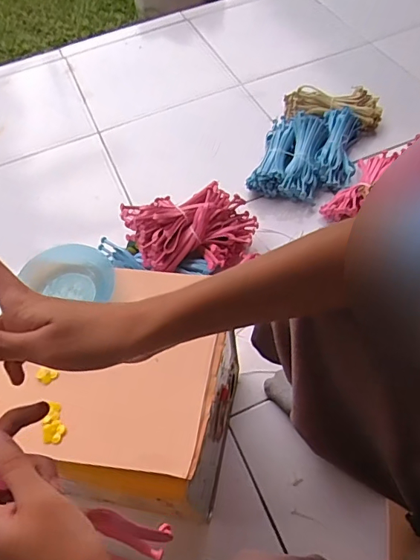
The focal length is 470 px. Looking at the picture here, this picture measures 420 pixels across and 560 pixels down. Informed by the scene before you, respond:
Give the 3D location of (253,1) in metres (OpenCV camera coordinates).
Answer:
(0.127, -0.807, 1.340)

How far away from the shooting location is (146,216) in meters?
0.83

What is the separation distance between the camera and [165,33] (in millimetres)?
1378

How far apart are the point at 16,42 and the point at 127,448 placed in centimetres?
190.2

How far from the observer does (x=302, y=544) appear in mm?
627

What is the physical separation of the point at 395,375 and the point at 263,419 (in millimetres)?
376

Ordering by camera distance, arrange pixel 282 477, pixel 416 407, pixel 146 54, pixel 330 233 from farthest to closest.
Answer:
pixel 146 54
pixel 282 477
pixel 416 407
pixel 330 233

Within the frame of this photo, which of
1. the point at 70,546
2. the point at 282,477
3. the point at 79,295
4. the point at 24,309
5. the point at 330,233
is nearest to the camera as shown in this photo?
the point at 70,546

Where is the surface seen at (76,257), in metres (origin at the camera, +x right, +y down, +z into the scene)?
(-0.173, -0.029, 0.604)

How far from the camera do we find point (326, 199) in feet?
3.10

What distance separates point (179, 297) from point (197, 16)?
132.0 cm

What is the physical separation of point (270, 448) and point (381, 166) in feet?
1.93

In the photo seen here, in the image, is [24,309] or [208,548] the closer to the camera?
[24,309]

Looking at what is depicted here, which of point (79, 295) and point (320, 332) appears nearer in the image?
point (320, 332)

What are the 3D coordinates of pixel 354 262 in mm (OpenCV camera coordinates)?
(100, -12, 322)

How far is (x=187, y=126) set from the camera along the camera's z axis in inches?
45.74

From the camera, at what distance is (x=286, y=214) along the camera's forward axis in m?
0.97

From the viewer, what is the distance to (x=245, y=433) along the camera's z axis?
2.346 ft

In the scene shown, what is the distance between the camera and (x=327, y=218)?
88.9 cm

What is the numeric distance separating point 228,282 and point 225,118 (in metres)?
0.93

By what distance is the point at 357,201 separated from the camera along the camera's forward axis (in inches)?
34.21

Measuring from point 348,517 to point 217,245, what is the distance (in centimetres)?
47.1

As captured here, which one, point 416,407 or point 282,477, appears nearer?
point 416,407
